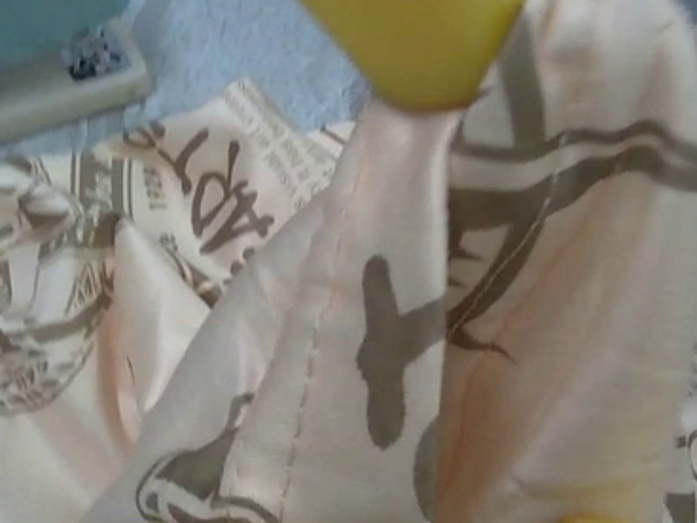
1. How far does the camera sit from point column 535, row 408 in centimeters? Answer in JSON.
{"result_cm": 8.4}
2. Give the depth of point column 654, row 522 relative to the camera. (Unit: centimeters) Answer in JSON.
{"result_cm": 8.8}
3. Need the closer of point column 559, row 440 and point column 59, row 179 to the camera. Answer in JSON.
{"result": "point column 559, row 440"}
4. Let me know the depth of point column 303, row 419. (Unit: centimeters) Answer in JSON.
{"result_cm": 8.0}
